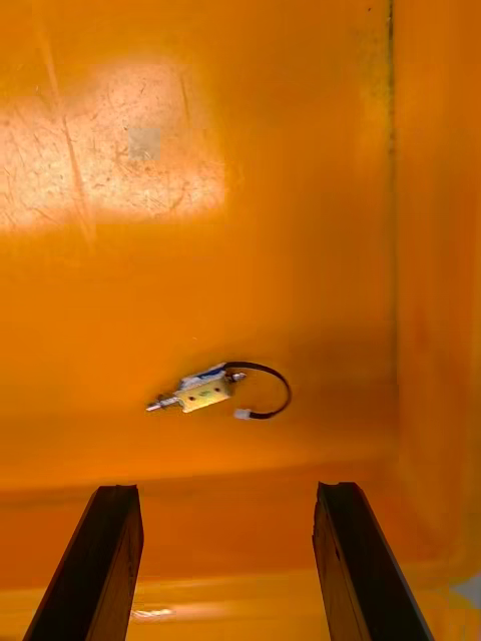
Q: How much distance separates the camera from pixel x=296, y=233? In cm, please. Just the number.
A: 19.8
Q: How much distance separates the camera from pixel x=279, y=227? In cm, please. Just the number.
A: 19.8
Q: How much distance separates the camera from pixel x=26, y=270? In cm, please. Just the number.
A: 20.8
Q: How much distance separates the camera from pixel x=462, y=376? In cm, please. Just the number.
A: 15.5
